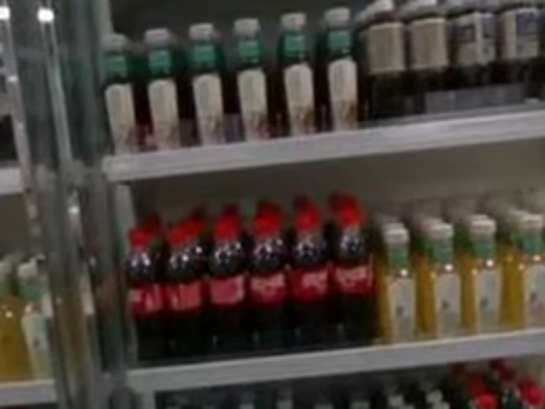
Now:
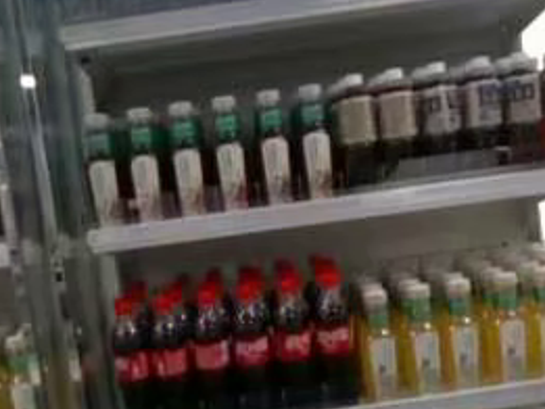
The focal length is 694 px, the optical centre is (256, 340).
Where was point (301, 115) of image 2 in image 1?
[327, 42]
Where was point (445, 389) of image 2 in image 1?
[464, 333]
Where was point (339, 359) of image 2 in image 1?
[356, 299]
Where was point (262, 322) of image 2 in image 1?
[279, 258]
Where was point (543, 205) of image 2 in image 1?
out of view
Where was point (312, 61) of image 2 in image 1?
out of view
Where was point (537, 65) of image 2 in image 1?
out of view
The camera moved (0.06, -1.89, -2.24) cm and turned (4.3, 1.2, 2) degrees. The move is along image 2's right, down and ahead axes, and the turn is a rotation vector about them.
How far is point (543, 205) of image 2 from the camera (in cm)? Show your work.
Match in image 1: out of view, so can't triangulate
Depth: about 149.8 cm
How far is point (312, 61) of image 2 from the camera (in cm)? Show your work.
Match in image 1: out of view, so can't triangulate
Depth: about 142.2 cm
